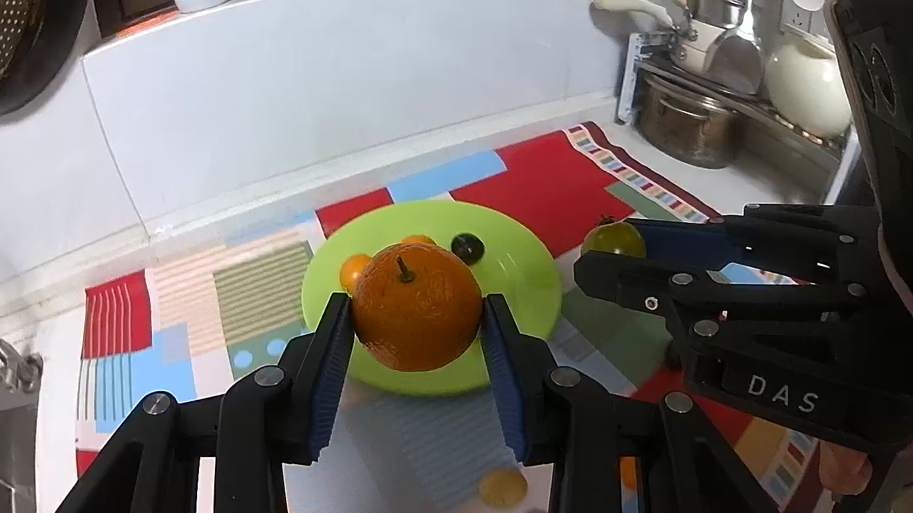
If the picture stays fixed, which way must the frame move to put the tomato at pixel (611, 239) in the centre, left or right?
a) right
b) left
a)
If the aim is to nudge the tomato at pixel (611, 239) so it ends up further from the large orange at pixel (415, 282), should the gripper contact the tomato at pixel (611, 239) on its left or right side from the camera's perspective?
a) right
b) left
b)
